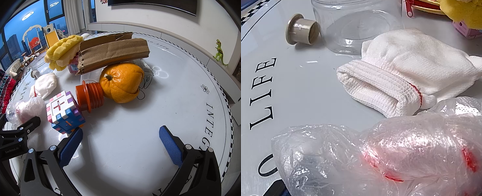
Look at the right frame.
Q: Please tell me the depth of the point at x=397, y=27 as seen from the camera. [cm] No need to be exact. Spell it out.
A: Seventeen centimetres
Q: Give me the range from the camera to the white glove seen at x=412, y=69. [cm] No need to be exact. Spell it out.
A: Twelve centimetres
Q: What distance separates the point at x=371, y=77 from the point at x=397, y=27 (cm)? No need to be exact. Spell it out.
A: Eight centimetres
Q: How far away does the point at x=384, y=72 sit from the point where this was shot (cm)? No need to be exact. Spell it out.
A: Twelve centimetres
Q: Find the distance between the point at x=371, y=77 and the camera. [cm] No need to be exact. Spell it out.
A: Thirteen centimetres
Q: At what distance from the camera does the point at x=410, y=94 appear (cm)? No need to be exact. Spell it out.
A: Eleven centimetres
